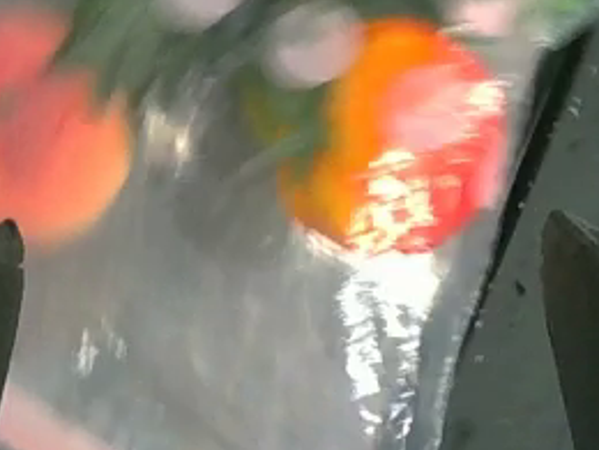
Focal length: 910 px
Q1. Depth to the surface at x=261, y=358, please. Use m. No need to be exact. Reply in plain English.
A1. Along the camera's viewing axis, the surface at x=261, y=358 is 0.38 m out.

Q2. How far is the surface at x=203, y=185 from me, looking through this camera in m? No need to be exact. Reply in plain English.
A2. The camera sees the surface at x=203, y=185 at a depth of 0.38 m.

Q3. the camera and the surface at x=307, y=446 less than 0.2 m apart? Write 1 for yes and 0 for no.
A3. 0

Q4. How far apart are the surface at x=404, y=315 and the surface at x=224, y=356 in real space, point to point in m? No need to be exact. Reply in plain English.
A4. The surface at x=404, y=315 and the surface at x=224, y=356 sit about 0.08 m from each other.

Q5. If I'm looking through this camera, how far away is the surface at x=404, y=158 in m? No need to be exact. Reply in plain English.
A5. The camera is separated from the surface at x=404, y=158 by 0.31 m.

